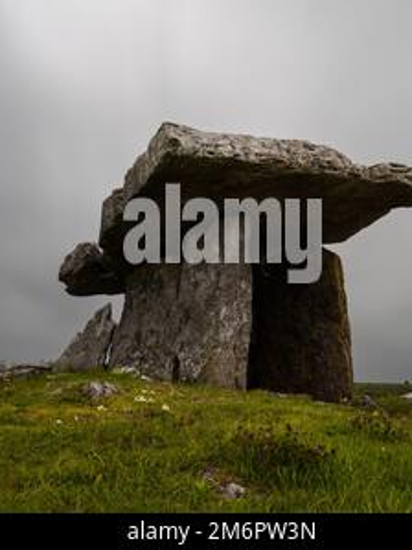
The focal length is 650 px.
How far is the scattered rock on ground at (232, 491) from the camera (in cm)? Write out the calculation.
Opposite edges: (219, 490), (246, 490)
Real size ≈ 28.8 cm
Apparent size = 246 - 219 = 27 px
Distance from the camera = focal length * real size / apparent size = 650 * 28.8 / 27 = 693.3 cm
